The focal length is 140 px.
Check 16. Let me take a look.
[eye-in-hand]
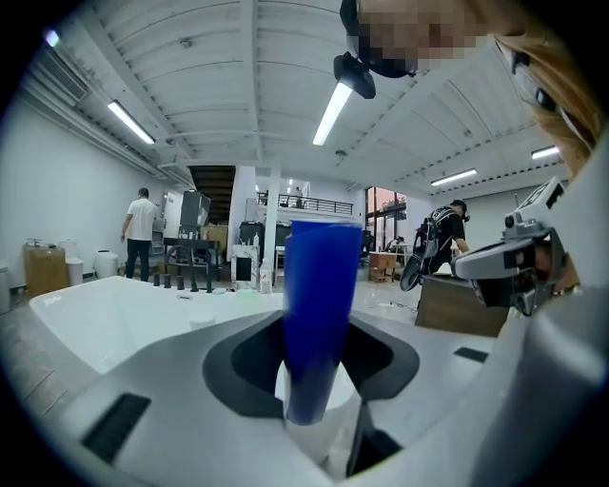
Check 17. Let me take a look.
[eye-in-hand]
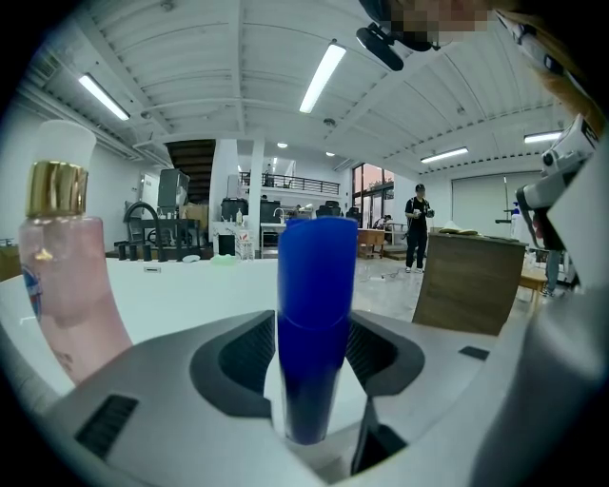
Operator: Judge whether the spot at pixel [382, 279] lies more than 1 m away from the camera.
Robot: yes
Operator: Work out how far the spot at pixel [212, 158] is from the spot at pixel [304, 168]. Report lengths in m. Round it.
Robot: ~3.2 m
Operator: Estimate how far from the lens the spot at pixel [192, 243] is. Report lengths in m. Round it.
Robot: ~2.4 m
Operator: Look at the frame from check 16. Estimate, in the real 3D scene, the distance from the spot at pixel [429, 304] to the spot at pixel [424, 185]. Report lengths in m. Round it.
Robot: ~4.6 m
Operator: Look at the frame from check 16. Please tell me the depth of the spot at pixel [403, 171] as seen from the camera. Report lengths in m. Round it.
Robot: ~3.1 m
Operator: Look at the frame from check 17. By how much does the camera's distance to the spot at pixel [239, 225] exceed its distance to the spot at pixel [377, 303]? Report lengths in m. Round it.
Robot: ~0.8 m
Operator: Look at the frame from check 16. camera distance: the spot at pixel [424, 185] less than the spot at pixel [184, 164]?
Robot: no
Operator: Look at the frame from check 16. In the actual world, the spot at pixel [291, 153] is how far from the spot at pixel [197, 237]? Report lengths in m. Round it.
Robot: ~2.7 m
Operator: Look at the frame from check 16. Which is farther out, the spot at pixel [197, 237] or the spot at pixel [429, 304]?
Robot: the spot at pixel [197, 237]
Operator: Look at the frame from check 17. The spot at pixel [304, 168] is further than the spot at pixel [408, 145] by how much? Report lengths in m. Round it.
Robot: ~2.5 m
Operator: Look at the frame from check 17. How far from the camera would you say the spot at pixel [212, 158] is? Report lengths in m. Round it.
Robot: ~2.9 m
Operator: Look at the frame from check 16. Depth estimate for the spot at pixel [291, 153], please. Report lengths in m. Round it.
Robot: ~2.9 m
